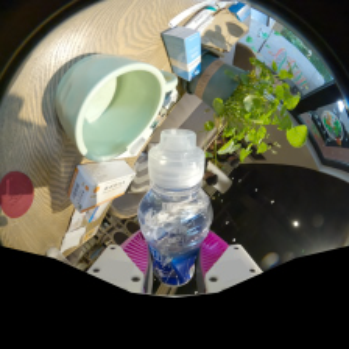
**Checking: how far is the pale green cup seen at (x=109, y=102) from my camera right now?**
14.6 cm

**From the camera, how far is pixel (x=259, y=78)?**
18.6 cm

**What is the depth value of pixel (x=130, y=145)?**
14.9 cm

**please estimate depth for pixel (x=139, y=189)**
117.6 cm

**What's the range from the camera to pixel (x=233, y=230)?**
337.2 cm

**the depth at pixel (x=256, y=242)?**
231.9 cm

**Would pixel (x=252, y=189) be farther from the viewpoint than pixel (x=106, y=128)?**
Yes

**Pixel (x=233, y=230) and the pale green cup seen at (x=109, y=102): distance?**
402.0 cm

